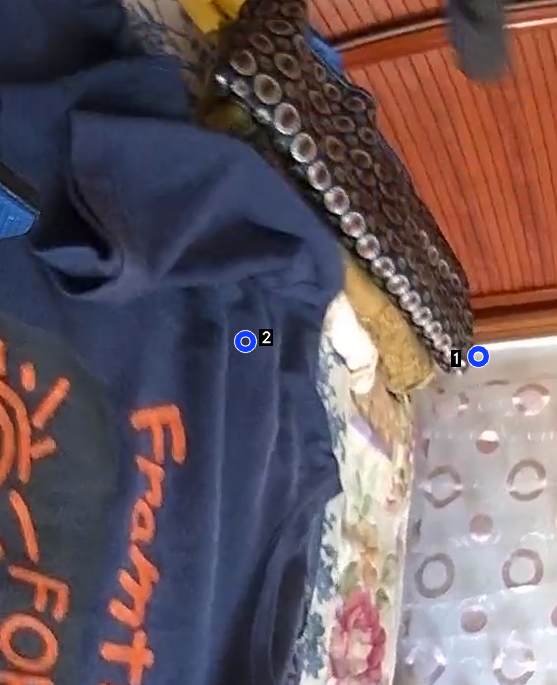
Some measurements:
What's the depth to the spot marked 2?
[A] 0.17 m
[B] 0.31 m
B
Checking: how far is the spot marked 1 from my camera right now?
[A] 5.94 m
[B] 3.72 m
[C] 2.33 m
C
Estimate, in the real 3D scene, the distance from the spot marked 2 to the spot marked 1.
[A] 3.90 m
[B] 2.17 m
B
